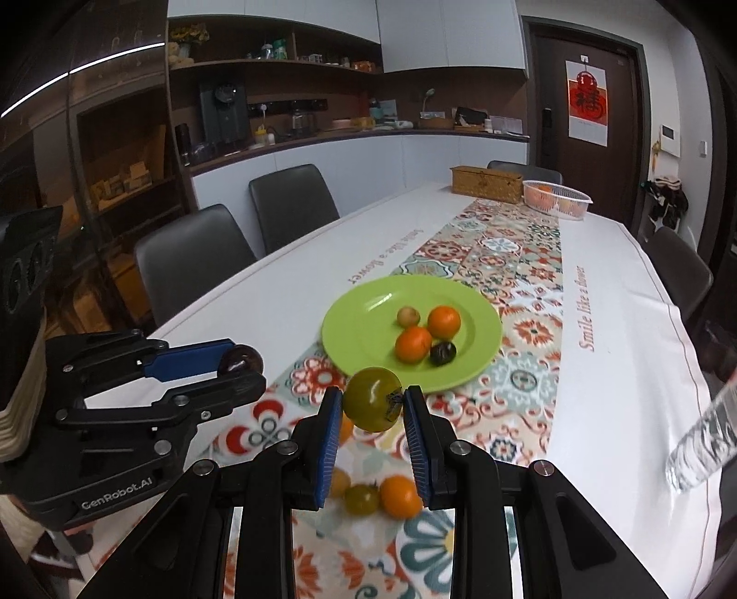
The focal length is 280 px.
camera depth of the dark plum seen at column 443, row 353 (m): 0.285
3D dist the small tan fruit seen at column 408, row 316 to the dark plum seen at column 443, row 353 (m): 0.075
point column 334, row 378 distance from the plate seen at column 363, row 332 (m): 0.075
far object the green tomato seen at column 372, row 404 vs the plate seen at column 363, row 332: plate
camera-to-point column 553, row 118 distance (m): 1.415
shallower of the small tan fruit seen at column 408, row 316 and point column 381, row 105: small tan fruit seen at column 408, row 316
